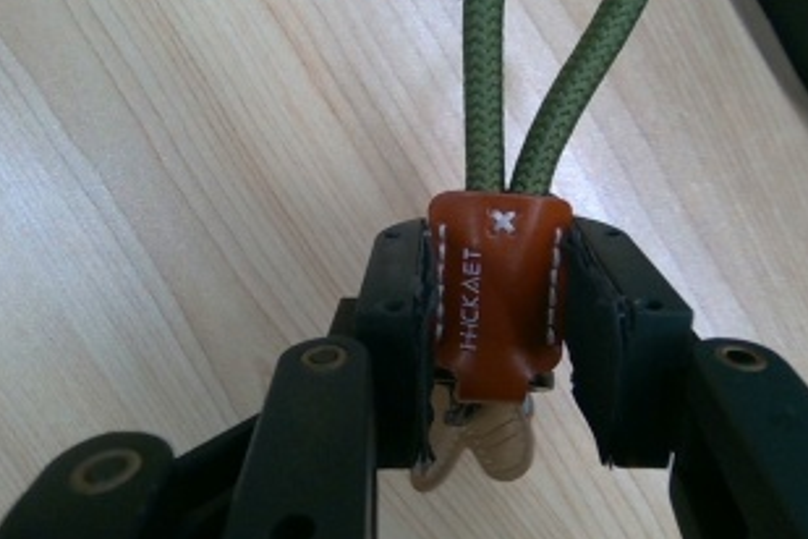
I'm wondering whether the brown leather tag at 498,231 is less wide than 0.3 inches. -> no
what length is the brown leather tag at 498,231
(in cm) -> 3.1 centimetres
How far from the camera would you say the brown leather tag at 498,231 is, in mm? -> 84 millimetres
